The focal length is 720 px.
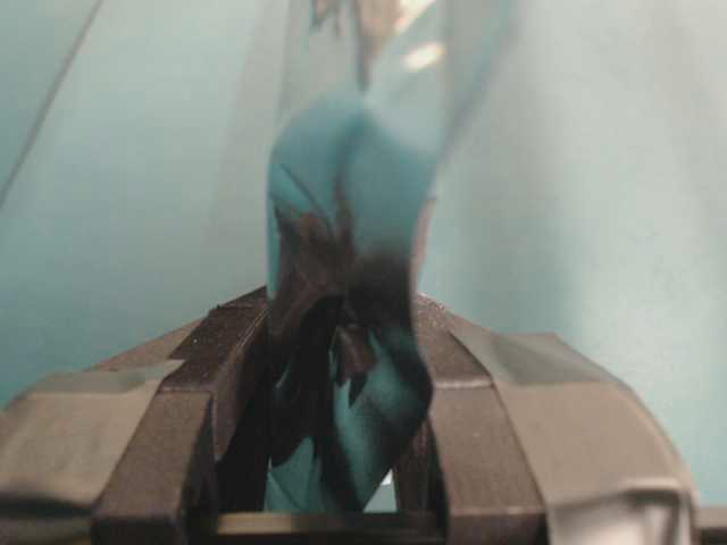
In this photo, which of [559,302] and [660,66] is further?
[660,66]

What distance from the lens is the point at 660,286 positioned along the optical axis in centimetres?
17.9

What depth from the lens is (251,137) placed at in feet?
0.684

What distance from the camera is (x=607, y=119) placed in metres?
0.215

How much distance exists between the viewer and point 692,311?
174 mm

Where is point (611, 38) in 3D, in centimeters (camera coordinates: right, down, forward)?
(8.6, -7.6, 23.7)

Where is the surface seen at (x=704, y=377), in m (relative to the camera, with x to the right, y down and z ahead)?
(0.081, 0.025, 0.164)

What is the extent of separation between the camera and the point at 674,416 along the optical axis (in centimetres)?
15.8

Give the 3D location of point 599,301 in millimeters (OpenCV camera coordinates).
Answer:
(61, 8, 176)

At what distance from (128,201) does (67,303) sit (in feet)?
0.116

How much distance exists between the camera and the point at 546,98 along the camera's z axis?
0.220 m

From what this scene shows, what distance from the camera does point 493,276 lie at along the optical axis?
0.592ft

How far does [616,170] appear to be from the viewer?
0.664ft

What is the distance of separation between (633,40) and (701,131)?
1.72 inches

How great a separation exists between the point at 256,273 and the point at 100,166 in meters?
0.061

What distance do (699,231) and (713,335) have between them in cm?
3.3

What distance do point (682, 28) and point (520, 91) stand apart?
0.218 ft

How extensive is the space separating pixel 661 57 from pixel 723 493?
0.144 metres

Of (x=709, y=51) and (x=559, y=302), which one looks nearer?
(x=559, y=302)

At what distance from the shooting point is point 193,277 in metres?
0.181
